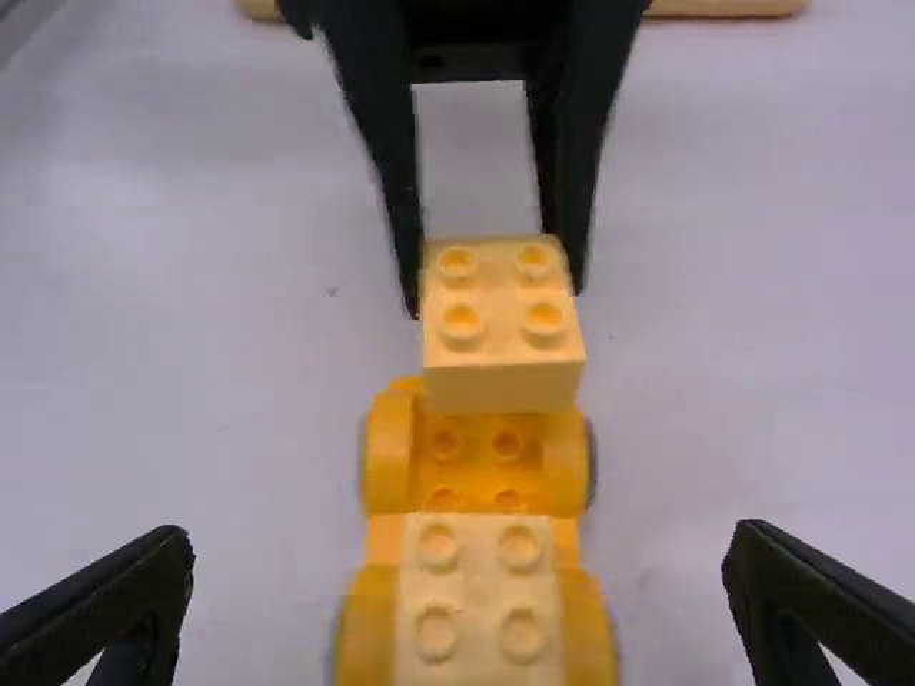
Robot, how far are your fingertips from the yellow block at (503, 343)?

Roughly 0.04 meters.

